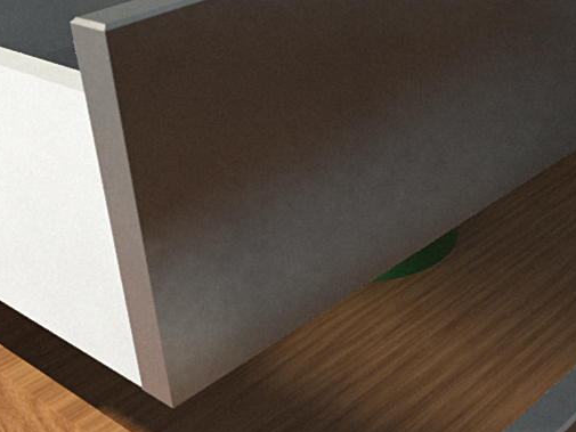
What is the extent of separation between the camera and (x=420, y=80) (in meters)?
0.272

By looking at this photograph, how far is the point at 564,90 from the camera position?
33.0cm

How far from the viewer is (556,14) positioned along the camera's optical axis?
0.314 meters

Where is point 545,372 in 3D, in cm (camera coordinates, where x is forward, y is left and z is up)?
(41.2, -10.8, -6.6)

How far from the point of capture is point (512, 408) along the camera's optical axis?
39.3 cm

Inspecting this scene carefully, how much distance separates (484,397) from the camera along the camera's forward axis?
401 millimetres

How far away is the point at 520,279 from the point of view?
1.569ft

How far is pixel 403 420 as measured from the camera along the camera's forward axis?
39.4 cm

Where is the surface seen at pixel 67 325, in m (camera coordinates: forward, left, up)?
(0.268, 0.059, -0.029)

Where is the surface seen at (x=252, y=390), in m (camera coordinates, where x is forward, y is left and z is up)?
(0.421, 0.015, -0.074)

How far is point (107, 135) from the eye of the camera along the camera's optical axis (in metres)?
0.211

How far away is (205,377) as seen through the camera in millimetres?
244
